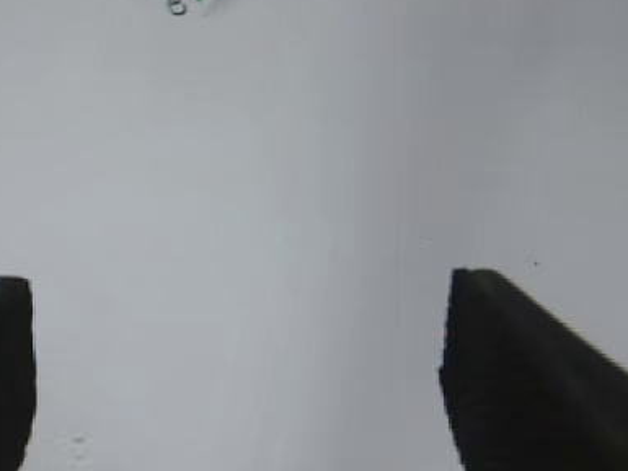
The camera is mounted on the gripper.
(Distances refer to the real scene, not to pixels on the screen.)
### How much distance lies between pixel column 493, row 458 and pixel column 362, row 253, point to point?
186 mm

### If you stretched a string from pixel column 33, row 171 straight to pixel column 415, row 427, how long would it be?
172 mm

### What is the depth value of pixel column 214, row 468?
318 mm

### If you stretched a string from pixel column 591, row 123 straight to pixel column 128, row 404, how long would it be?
196 mm

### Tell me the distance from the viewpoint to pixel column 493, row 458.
108 mm

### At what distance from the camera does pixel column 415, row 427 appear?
319 mm

